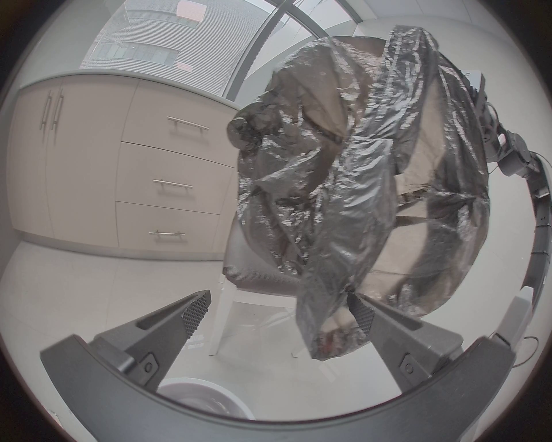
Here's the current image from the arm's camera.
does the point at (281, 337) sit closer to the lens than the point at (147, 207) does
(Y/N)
N.
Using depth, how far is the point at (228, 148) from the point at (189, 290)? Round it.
26 inches.
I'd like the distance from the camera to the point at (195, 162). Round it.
20 inches.
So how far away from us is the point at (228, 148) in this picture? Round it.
21 inches.
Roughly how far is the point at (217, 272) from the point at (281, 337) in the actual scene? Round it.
19 inches.
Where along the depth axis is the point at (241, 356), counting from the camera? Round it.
17 inches.
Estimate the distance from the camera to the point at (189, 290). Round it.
23 inches.
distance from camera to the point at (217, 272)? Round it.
30 inches.
